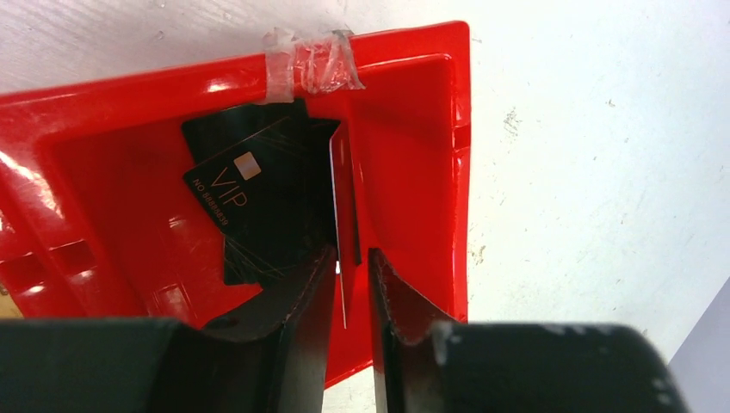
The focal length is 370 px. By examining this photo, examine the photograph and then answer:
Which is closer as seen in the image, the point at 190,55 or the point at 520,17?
the point at 190,55

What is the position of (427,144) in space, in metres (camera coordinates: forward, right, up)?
(0.132, 0.023, 0.023)

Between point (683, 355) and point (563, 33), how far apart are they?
677 millimetres

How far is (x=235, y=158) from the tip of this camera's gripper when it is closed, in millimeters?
66

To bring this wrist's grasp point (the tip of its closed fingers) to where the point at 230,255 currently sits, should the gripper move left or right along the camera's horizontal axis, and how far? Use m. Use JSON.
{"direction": "left", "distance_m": 0.059}

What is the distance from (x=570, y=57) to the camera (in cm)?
24.1

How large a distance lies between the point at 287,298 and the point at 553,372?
0.225 feet

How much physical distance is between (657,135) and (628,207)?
0.228 feet

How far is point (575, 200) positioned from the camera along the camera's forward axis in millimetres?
307

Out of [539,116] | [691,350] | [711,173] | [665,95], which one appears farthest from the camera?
[691,350]

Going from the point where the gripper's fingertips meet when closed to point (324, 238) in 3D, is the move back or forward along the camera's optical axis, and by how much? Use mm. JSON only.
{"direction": "forward", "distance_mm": 53}

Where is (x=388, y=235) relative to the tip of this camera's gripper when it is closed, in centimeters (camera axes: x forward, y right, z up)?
(3.9, 1.8, 0.5)

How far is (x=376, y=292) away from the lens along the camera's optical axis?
0.319 ft

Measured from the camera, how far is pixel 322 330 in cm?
10.2

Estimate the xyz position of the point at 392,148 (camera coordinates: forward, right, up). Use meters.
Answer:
(0.155, 0.012, 0.026)

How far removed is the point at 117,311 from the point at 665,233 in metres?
0.517

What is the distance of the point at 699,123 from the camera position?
0.352m

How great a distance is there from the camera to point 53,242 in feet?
0.258

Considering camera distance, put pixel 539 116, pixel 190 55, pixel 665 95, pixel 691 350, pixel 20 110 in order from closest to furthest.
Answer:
pixel 20 110 < pixel 190 55 < pixel 539 116 < pixel 665 95 < pixel 691 350

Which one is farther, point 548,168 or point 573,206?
point 573,206

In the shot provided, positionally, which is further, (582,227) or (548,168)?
(582,227)

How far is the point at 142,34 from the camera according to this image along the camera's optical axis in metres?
0.137

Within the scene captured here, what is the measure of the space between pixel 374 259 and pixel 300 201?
0.075 metres

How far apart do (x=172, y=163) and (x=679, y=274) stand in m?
0.604

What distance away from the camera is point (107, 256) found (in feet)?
0.281

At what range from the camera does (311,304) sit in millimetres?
87

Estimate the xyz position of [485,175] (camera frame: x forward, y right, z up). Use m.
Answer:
(0.248, 0.082, 0.024)
